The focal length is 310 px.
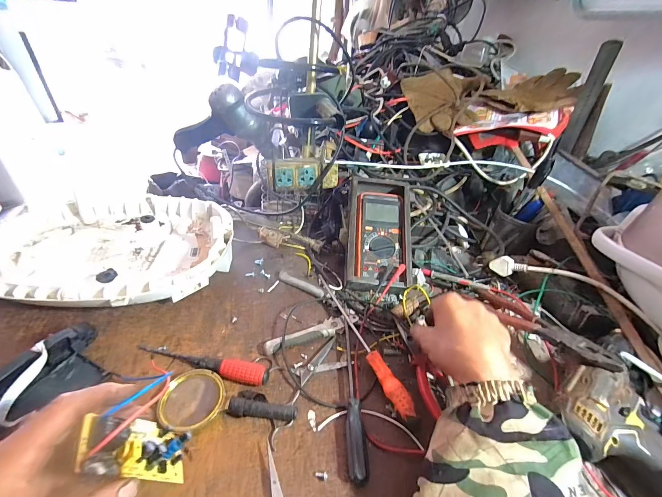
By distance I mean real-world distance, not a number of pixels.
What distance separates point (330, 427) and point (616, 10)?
986 millimetres

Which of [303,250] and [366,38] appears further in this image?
[366,38]

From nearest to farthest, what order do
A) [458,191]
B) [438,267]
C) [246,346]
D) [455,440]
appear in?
[455,440] < [246,346] < [438,267] < [458,191]

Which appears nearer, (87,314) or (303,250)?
(87,314)

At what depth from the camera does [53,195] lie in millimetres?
2047

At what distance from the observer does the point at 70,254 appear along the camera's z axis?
0.49 m

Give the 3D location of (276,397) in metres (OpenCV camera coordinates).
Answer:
(-0.064, 0.177, 0.365)

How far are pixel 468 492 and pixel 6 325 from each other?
0.55 m

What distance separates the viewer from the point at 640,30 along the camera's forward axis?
63.3 cm

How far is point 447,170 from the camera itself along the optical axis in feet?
2.36

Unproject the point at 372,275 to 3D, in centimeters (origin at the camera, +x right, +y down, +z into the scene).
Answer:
(6.8, 4.3, 50.0)

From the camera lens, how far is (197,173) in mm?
2298

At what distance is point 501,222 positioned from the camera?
602mm

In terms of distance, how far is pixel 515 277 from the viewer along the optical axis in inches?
21.18

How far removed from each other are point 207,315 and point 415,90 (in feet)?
2.38

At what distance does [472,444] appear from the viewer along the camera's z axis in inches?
9.80

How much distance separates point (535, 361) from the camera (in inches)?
16.36

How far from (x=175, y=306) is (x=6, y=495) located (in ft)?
0.91

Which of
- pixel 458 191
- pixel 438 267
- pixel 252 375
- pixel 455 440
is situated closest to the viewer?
pixel 455 440

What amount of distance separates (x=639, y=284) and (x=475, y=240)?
26.3 cm

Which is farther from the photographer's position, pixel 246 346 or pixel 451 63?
pixel 451 63

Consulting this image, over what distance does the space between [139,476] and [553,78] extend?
105.8 cm

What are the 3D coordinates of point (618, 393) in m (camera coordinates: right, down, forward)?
(0.307, 0.154, 0.329)
